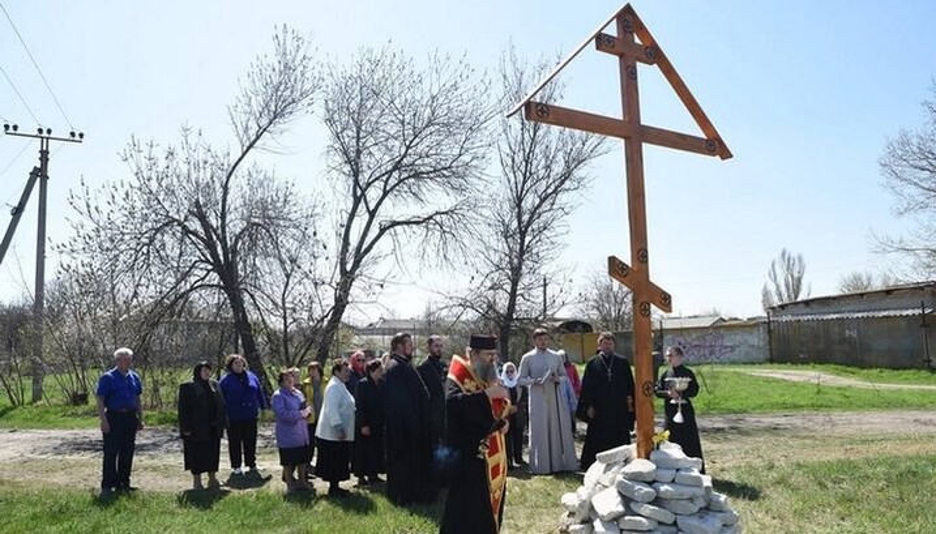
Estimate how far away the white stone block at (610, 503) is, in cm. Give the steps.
Edge pixels: (598, 491), (616, 519)
Real size ~ 23.8 cm
Size in pixels = sqrt((616 - 598)**2 + (519 - 491)**2) = 33 px
Focal length ~ 750 px
Depth = focal length * real size / size in pixels = 750 * 23.8 / 33 = 540.9 cm
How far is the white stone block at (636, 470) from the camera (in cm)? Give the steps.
Edge pixels: (621, 469), (655, 473)
Real size ~ 24.6 cm
Size in pixels = sqrt((655 - 621)**2 + (473 - 469)**2) = 34 px
Depth = focal length * real size / size in pixels = 750 * 24.6 / 34 = 542.6 cm
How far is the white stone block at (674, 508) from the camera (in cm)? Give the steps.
Edge pixels: (658, 506), (698, 506)
Real size ~ 28.0 cm
Size in pixels = 698 - 658 = 40 px
Depth = focal length * real size / size in pixels = 750 * 28.0 / 40 = 525.0 cm
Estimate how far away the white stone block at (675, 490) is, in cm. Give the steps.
Edge pixels: (652, 487), (704, 490)
Real size ~ 36.4 cm
Size in pixels = sqrt((704 - 652)**2 + (490 - 487)**2) = 52 px
Depth = focal length * real size / size in pixels = 750 * 36.4 / 52 = 525.0 cm
